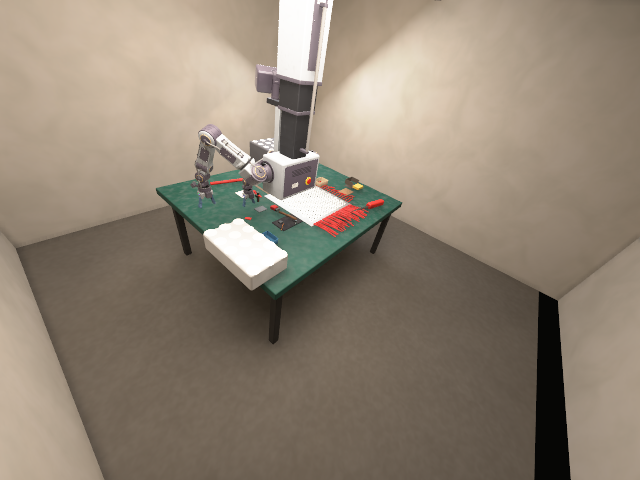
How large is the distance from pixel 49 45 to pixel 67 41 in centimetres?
12.0

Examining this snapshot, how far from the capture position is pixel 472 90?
2.553 meters

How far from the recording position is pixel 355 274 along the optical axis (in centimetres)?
260.7

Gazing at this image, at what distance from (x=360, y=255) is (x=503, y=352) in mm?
1629

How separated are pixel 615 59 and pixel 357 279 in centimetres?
285.9

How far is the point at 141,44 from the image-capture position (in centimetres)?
211.6

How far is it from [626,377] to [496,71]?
277.5cm

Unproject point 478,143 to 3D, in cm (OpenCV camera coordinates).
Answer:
(184.1, -112.1, 270.3)

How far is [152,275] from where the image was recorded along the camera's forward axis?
216.8 cm

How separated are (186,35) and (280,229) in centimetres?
227.1

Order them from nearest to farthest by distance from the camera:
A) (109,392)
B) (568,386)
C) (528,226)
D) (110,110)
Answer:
(109,392) < (568,386) < (110,110) < (528,226)

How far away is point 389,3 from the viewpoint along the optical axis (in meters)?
2.712

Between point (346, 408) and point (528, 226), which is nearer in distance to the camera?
point (346, 408)

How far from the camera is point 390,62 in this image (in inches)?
115.81

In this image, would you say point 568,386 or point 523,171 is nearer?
point 568,386

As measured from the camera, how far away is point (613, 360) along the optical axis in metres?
1.707

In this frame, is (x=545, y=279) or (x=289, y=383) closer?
(x=289, y=383)

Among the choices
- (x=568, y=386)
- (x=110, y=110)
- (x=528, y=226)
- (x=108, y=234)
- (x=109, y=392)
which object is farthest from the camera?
(x=528, y=226)

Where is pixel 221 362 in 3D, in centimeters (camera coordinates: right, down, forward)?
(-71.5, 88.9, 168.8)

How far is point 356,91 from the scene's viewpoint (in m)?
3.354

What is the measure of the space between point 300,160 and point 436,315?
2057mm

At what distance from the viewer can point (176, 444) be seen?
4.335 feet

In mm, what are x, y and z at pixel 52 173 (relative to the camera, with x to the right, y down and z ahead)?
(-2410, -599, 2097)
